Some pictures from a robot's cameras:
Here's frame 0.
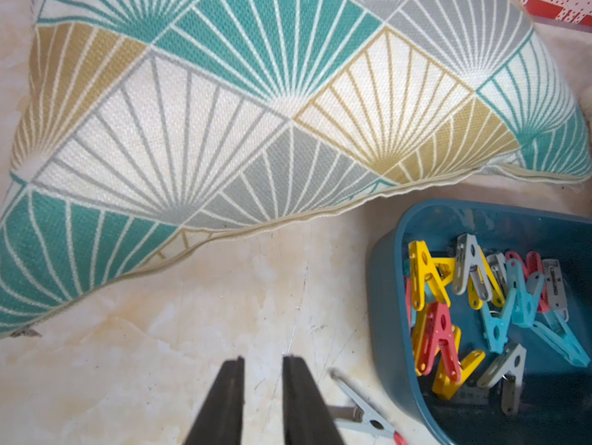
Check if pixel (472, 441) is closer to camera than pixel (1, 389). No
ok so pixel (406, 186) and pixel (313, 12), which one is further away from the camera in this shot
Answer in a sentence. Pixel (406, 186), it's more distant.
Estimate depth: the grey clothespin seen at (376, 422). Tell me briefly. Somewhere near 9.7 in.
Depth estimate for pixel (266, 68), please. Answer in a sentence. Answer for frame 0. Pixel (266, 68) sits about 5.6 in away.
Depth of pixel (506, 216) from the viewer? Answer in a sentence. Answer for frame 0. It's about 11.1 in away.
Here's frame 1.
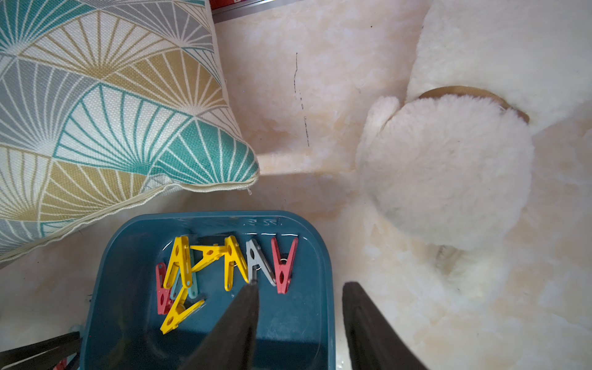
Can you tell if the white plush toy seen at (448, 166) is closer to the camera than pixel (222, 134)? Yes
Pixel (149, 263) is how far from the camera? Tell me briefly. Looks like 10.4 in.
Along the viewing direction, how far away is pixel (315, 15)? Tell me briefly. Approximately 13.1 in.
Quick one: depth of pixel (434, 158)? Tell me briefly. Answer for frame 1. Maybe 5.6 in.
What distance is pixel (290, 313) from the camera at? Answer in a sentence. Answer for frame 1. It's about 9.0 in away.
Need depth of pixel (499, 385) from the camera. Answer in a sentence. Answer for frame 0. It's 11.6 in away.
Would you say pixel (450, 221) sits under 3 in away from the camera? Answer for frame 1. No
